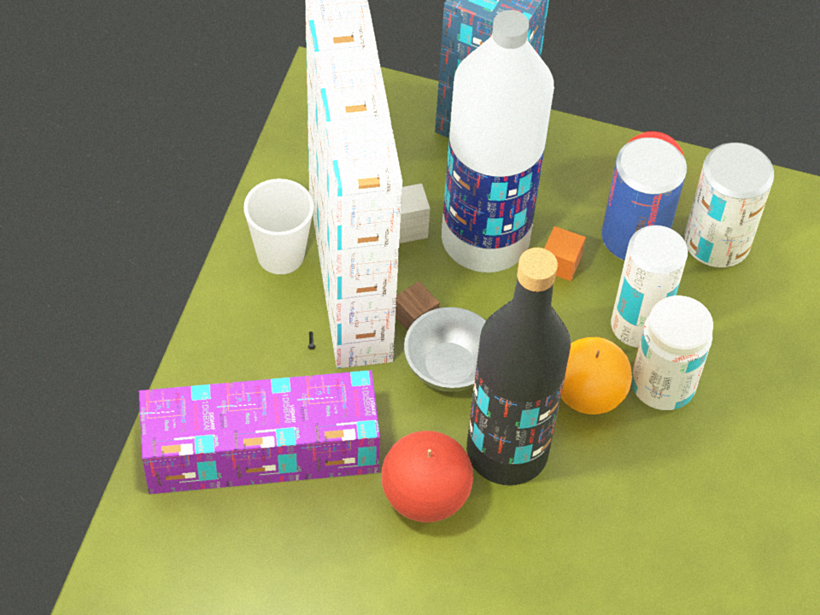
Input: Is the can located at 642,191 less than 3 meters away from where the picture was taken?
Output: Yes
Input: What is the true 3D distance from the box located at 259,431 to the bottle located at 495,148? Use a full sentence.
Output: A string stretched from the box located at 259,431 to the bottle located at 495,148 would measure 0.33 meters.
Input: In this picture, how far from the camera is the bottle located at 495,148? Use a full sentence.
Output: The scene depth at the bottle located at 495,148 is 1.62 meters.
